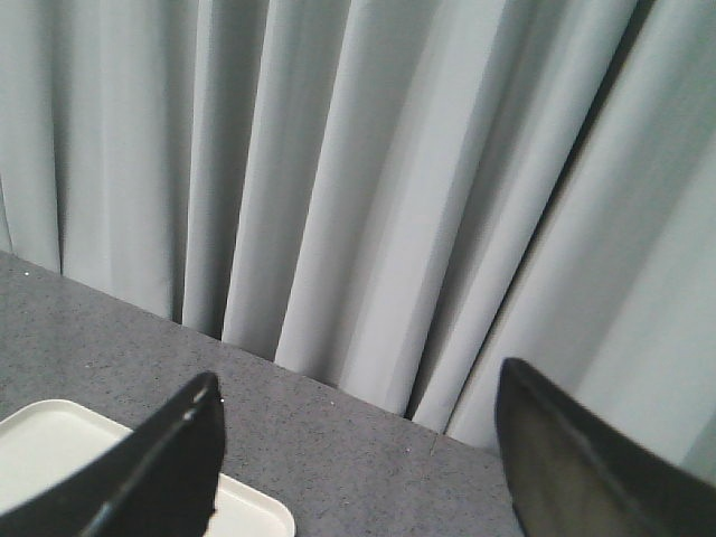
The surface at (200, 236) or the surface at (58, 434): which one is nearer the camera? Reply in plain English. Answer: Of the surface at (200, 236) and the surface at (58, 434), nearest the camera position is the surface at (58, 434).
Is the surface at (138, 91) more distant from the camera than 1300 millimetres? Answer yes or no. Answer: no
Let me know the depth of the surface at (446, 471). A rough figure will do. Reply in plain English. Answer: From the look of it, the surface at (446, 471) is 621 millimetres from the camera.
If you measured from the camera, would the surface at (185, 299) or the surface at (262, 433) be closer? Reply in plain English. Answer: Comparing the surface at (185, 299) and the surface at (262, 433), the smaller distance from the camera belongs to the surface at (262, 433).
Does the surface at (162, 175) sit beyond the 1000 millimetres mark from the camera? Answer yes or no. Answer: no
